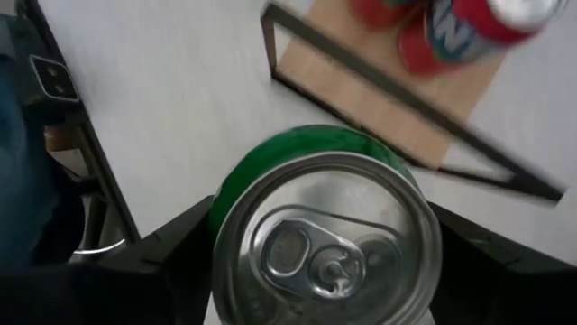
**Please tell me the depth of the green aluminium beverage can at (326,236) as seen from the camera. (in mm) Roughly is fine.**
74mm.

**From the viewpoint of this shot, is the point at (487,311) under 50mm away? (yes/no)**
No.

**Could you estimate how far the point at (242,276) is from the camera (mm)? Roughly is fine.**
75mm.

